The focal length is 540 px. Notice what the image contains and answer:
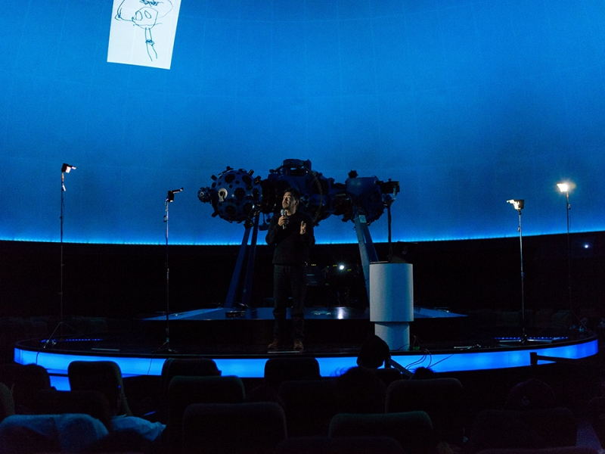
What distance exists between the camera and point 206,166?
15.4 meters

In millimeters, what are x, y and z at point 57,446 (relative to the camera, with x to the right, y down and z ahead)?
(-1088, 971, 2398)

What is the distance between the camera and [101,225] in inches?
597

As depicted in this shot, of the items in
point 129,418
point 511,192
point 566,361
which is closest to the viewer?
point 129,418

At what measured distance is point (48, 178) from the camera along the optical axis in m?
14.6

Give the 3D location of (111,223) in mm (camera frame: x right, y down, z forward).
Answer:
(-5382, -96, 15242)

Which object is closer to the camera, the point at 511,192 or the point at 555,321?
the point at 555,321

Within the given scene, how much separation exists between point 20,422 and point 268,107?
13.6 m

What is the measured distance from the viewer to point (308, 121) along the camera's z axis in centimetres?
1532

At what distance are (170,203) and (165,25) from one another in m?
4.97

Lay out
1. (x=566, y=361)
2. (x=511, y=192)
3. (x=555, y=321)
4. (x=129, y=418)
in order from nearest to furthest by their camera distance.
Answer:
(x=129, y=418) < (x=566, y=361) < (x=555, y=321) < (x=511, y=192)

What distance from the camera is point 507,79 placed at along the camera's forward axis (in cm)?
1396

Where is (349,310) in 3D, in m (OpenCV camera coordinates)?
(0.87, 1.57, 10.13)

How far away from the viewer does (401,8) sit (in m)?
14.2

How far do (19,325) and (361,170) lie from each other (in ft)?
30.9

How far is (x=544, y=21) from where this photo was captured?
13.3 m

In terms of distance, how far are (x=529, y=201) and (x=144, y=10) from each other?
11.3m

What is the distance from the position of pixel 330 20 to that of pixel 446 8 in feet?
9.94

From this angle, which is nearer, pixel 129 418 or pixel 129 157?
pixel 129 418

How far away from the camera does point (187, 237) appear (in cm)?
1580

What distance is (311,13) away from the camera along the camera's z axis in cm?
1456

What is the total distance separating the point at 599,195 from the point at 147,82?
40.1 feet

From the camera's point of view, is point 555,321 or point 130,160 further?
point 130,160
